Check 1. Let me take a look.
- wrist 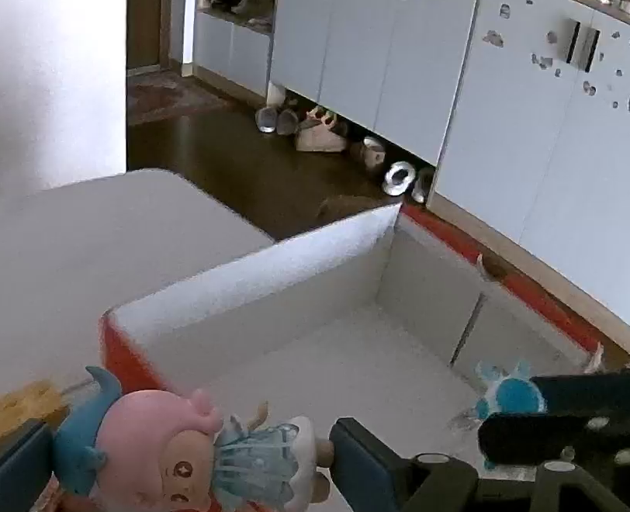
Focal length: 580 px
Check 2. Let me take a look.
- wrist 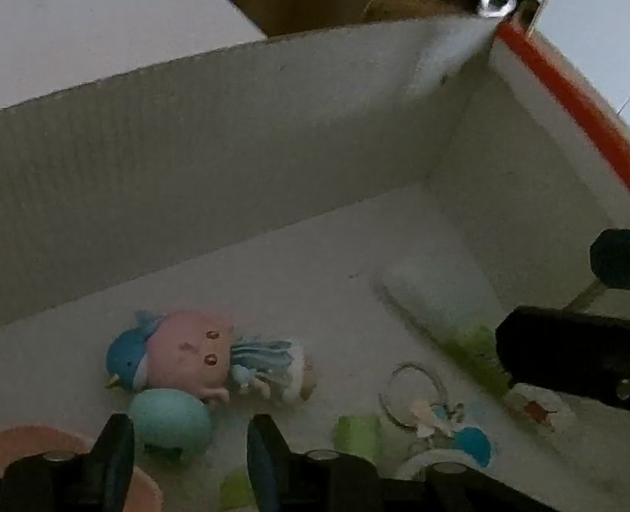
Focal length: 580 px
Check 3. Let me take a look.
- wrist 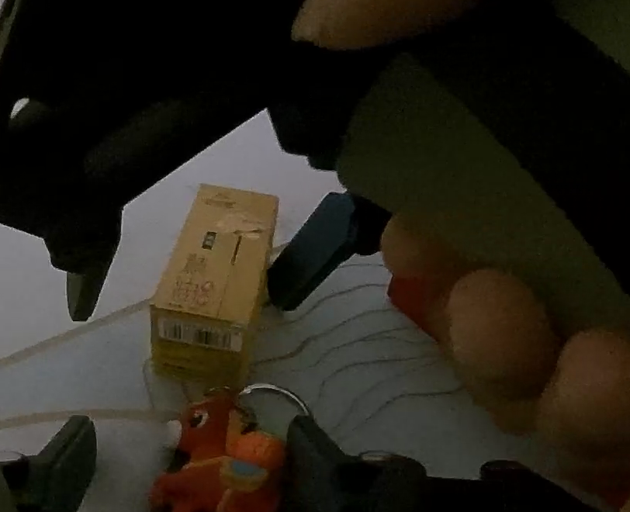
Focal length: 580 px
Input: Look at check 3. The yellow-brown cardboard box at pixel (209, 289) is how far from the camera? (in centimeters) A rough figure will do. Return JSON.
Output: {"result_cm": 16}
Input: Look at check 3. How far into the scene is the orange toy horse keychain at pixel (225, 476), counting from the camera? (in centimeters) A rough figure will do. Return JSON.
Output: {"result_cm": 13}
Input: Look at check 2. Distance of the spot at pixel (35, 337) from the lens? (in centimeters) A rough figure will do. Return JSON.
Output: {"result_cm": 20}
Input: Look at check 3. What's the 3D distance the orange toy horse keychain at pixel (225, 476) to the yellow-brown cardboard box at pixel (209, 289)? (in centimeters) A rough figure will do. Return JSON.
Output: {"result_cm": 5}
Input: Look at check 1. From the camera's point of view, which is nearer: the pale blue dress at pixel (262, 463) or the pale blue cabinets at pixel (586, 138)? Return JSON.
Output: {"result": "pale blue dress"}
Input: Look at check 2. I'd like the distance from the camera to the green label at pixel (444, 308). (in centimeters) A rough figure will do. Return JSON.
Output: {"result_cm": 25}
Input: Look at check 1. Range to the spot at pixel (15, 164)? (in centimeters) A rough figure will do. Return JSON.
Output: {"result_cm": 112}
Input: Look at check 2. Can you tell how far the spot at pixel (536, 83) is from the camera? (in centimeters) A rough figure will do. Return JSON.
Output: {"result_cm": 21}
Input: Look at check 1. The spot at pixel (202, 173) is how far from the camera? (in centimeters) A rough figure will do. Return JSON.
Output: {"result_cm": 208}
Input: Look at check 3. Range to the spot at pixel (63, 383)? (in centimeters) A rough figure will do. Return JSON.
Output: {"result_cm": 16}
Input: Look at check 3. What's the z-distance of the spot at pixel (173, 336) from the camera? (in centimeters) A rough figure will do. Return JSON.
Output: {"result_cm": 16}
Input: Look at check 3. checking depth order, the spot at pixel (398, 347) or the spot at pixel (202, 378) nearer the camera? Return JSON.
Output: {"result": "spot at pixel (202, 378)"}
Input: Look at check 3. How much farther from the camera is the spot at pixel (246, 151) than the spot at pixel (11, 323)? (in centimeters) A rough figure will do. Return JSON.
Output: {"result_cm": 12}
